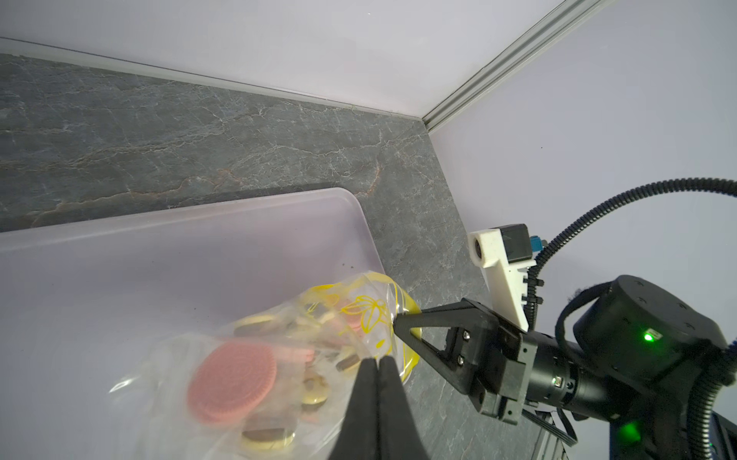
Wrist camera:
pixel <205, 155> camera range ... 285 mm.
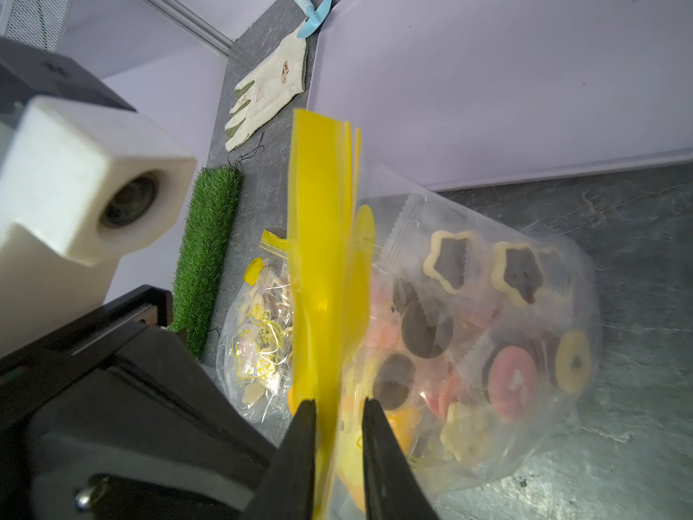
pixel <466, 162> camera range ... 247 mm.
